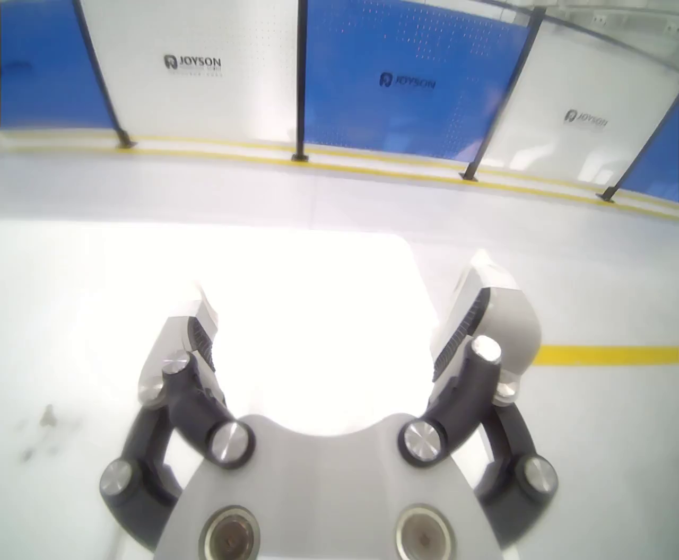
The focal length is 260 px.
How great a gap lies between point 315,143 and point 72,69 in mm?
1983

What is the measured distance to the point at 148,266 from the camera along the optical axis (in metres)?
0.374

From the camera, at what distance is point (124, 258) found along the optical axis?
0.381m

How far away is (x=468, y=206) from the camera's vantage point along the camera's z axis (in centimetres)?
194.8

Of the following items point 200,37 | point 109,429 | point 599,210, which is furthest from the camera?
point 599,210

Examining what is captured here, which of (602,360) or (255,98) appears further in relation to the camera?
(255,98)

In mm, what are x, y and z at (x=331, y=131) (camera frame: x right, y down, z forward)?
(-24, -1133, 2070)

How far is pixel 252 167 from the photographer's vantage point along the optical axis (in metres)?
2.053

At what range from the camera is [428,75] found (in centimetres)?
175.4

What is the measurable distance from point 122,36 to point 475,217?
2859 mm

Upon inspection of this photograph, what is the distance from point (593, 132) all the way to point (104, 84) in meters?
4.094

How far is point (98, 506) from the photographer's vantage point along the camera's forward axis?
0.180 metres

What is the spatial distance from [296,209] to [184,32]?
1.468 metres

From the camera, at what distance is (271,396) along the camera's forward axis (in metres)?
0.261

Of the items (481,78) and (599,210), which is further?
(599,210)

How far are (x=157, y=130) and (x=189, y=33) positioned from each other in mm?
838

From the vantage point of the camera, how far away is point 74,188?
64.81 inches

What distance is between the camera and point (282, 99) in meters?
1.933

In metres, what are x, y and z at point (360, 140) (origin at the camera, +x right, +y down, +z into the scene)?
(0.220, -1.087, 2.117)

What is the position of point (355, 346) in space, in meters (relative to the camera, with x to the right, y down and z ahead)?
(0.026, 0.094, 0.313)

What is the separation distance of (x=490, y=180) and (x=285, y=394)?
2.700 meters

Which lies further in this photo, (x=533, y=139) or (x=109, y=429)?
(x=533, y=139)

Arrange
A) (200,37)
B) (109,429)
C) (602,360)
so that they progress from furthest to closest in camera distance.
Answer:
(200,37), (602,360), (109,429)
